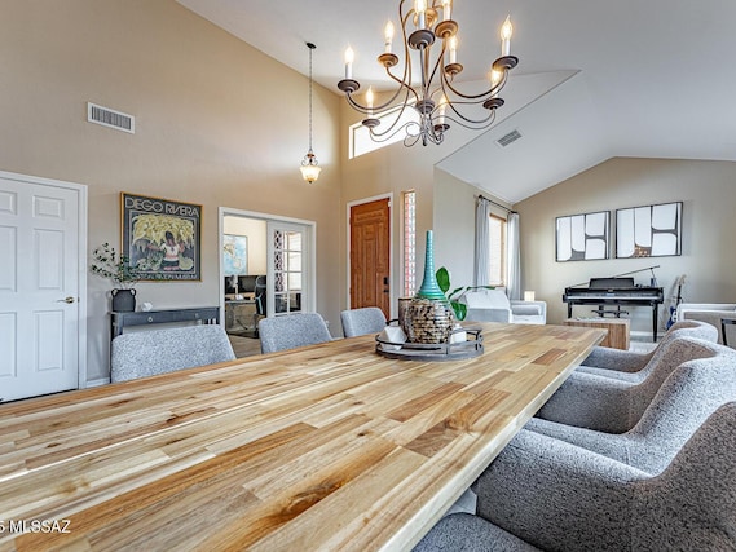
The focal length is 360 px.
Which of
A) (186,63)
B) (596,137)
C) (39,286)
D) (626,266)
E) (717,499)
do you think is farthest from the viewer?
(626,266)

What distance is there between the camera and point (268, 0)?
357 centimetres

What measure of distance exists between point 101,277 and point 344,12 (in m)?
3.46

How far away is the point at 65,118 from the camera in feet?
10.8

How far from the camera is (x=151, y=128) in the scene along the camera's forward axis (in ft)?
12.5

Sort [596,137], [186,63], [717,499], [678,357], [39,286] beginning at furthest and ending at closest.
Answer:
[596,137] > [186,63] > [39,286] > [678,357] > [717,499]

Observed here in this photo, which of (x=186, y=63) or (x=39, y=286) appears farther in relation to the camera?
(x=186, y=63)

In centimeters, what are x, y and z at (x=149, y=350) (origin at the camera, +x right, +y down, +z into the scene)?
(-78, 27, 128)

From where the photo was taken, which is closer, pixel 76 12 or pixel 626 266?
pixel 76 12

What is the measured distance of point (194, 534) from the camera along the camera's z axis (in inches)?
15.2

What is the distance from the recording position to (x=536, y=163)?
216 inches

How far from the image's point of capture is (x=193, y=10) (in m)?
4.06

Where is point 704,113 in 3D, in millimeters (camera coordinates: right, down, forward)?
(3504, -1697, 3681)

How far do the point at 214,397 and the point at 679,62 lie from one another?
4.14 metres

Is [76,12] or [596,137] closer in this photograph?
[76,12]

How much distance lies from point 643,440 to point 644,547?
1.18ft

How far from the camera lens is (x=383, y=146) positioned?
511 centimetres

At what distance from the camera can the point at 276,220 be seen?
500 centimetres

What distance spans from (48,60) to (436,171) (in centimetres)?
406

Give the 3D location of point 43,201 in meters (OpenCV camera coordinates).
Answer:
(-2.89, -0.67, 3.18)

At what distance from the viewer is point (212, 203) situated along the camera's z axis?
428 centimetres

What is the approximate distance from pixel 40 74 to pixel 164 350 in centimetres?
350

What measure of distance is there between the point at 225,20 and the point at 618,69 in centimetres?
418
